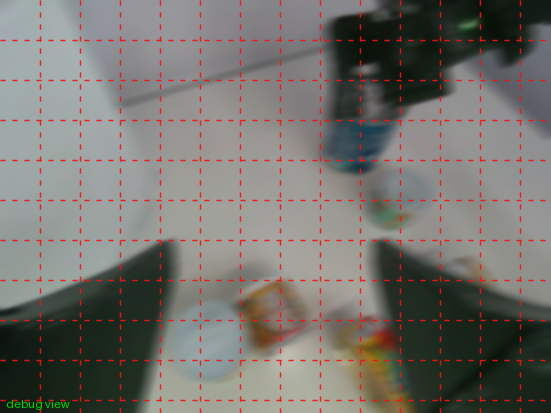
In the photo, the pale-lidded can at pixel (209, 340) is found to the left of the gripper.
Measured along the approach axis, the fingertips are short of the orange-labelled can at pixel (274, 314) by 2.3 in.
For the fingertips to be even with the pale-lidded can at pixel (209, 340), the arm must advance 1.1 in.
